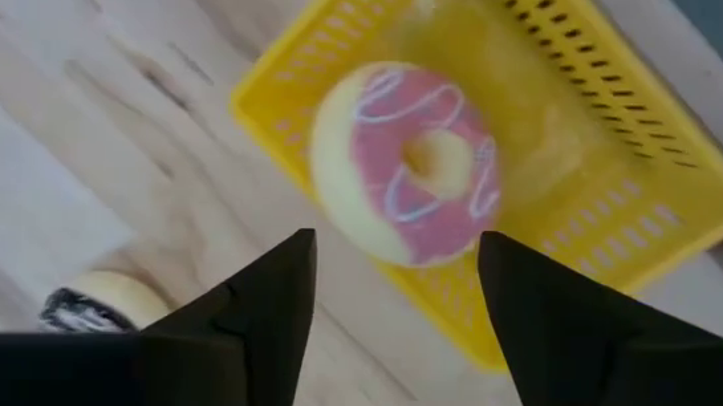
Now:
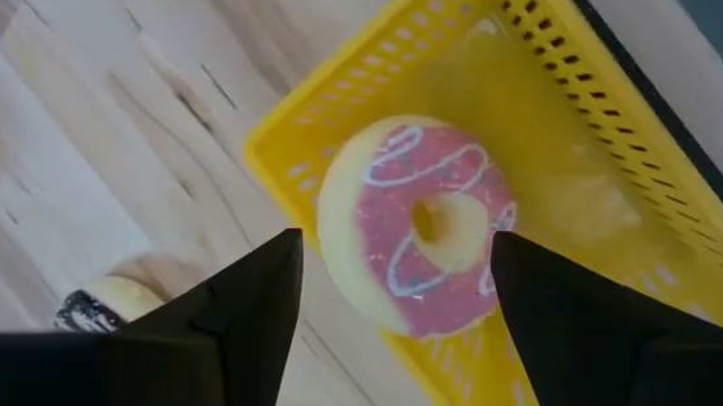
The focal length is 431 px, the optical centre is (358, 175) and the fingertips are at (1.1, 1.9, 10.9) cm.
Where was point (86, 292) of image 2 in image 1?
[70, 289]
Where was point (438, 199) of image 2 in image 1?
[423, 135]
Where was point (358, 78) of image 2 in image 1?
[334, 29]
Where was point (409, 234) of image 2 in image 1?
[401, 167]
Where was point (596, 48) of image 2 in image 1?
out of view
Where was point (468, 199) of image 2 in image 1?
[450, 135]
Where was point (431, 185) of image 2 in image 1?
[416, 122]
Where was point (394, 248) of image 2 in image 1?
[389, 178]
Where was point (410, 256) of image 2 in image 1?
[405, 186]
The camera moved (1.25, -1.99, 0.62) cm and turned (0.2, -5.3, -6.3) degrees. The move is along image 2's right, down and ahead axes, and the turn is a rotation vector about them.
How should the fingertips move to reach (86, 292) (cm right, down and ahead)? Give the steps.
Match in image 1: (70, 289)
Lens distortion: small
Corrected for the turn = (70, 289) rotated by (-0.2, 5.3, 6.3) degrees = (114, 256)
Shift in y = 256 - 292 = -36 px
Pixels from centre = 256 - 175 = 81 px
Depth = (focal length · move down - pixels from centre · move ahead) / shift = (431 · (-1.99) - 81 · 0.62) / (-36) = (-857.69 - 50.22) / (-36) = -907.91 / (-36) = 25.2 cm
Right of the camera ≈ -16.1 cm
Down from the camera ≈ 6.9 cm
From the fingertips = (right, down, depth) - fingertips = (-16.1, 6.9, 25.2) - (1.1, 1.9, 10.9) = (-17.2, 5.0, 14.3) cm
Would closing now pinch that exact spot? no
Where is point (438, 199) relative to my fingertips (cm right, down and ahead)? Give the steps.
Match in image 1: (423, 135)
Lens distortion: small
Corrected for the turn = (423, 135) rotated by (-0.2, 5.3, 6.3) degrees = (468, 145)
Shift in y = 145 - 199 = -54 px
Pixels from centre = 145 - 175 = -30 px
Depth = (focal length · move down - pixels from centre · move ahead) / shift = (431 · (-1.99) - (-30) · 0.62) / (-54) = (-857.69 - (-18.6)) / (-54) = -839.09 / (-54) = 15.5 cm
Right of the camera = (x - centre x) · depth / focal length = (438 - 358) · 15.5 / 431 = 2.9 cm
Down from the camera = (y - centre y) · depth / focal length = (199 - 175) · 15.5 / 431 = 0.9 cm
From the fingertips = (right, down, depth) - fingertips = (2.9, 0.9, 15.5) - (1.1, 1.9, 10.9) = (1.8, -1.0, 4.6) cm
Would closing now pinch that exact spot? no
